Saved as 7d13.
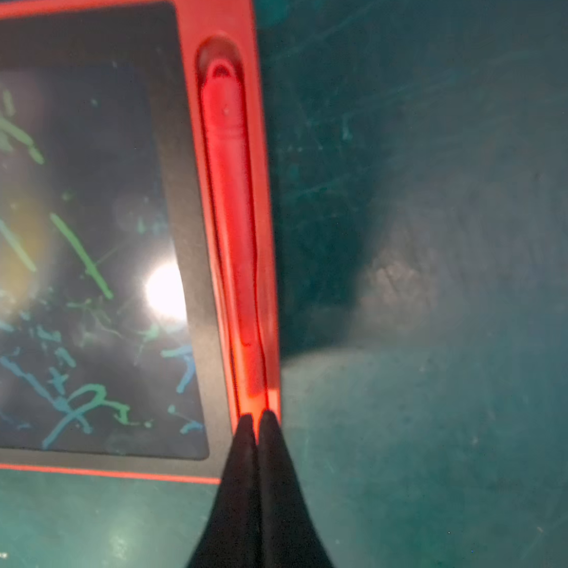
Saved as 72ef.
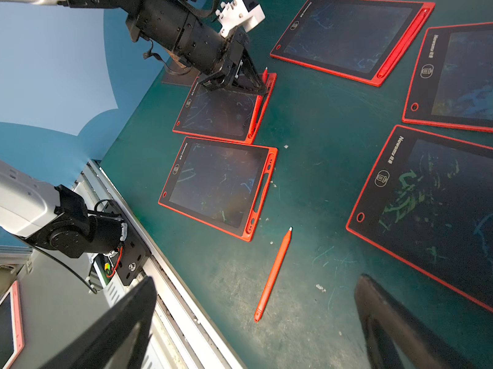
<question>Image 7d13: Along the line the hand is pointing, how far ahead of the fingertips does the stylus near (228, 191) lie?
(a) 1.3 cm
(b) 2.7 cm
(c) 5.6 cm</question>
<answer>(a) 1.3 cm</answer>
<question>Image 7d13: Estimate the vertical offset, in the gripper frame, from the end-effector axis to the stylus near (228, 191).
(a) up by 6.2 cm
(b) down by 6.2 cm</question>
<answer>(a) up by 6.2 cm</answer>
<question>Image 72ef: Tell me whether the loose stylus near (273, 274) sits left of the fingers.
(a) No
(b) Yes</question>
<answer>(a) No</answer>
